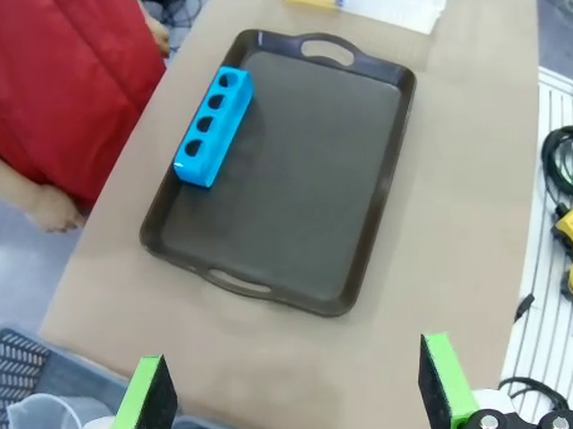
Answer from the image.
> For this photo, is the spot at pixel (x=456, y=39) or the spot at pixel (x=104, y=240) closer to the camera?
The spot at pixel (x=104, y=240).
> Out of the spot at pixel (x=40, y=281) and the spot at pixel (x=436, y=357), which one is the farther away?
The spot at pixel (x=40, y=281).
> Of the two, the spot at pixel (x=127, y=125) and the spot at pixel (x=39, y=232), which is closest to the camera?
The spot at pixel (x=127, y=125).
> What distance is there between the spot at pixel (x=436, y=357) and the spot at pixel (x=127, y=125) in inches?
27.2 inches.
